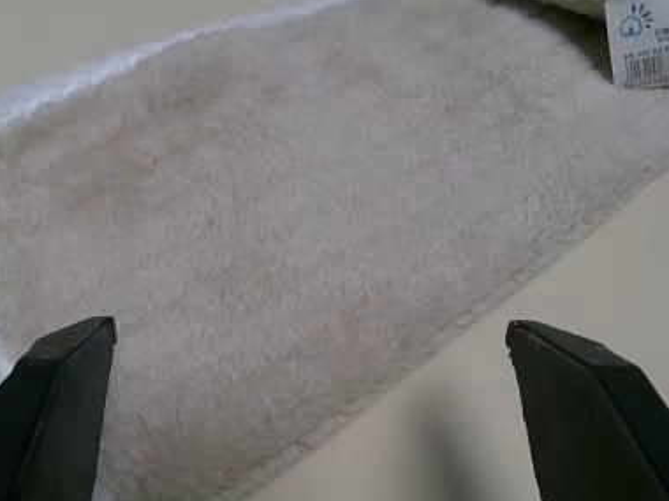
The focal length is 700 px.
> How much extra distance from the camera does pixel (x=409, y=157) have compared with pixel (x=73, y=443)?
Roughly 4.8 in.
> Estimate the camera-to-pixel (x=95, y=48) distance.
Close to 9.0 in.
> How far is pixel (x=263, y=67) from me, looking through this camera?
I'd estimate 9.2 in.
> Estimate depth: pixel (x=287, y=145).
Estimated at 8.2 in.
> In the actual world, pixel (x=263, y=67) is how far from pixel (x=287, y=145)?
It comes to 1.6 in.
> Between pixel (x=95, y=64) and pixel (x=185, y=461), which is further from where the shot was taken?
That's pixel (x=95, y=64).
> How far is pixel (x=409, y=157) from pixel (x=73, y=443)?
~5.8 in
